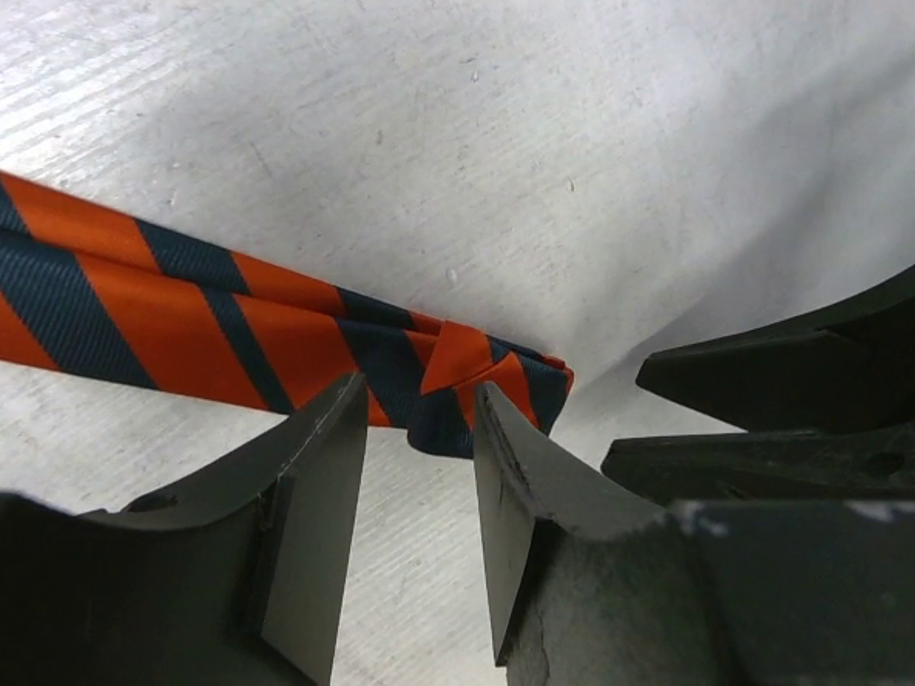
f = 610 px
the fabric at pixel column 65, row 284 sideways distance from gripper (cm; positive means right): -9.0
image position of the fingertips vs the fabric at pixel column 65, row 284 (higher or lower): lower
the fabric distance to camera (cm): 15.3
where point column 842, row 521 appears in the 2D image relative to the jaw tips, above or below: below
